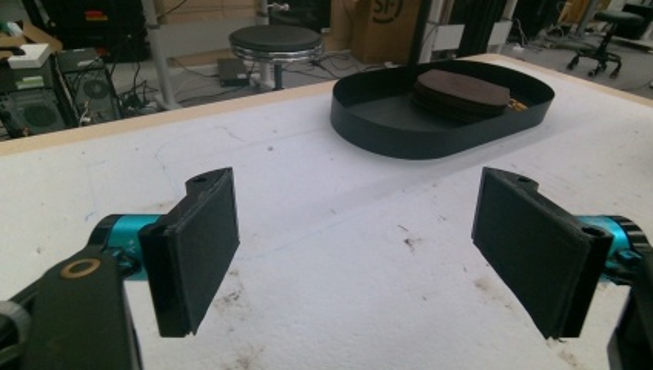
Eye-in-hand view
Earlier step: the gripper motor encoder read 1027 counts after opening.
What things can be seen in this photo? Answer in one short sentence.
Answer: There are two black gripper fingers, a white table, a dark oval tray holding some brown items, stools, a cardboard box and computer equipment.
Tell me how far into the scene the tray at <385, 131> sits, measured from the camera. Use centimetres.
Answer: approximately 30.2 centimetres
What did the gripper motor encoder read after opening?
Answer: 1027 counts
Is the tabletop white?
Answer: Yes, it is white.
what is distance of the spot at <202, 97> to the camera
Use centimetres.
Answer: approximately 199.3 centimetres
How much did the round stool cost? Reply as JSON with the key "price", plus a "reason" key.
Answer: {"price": null, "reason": "The photo can't show what the stool cost."}
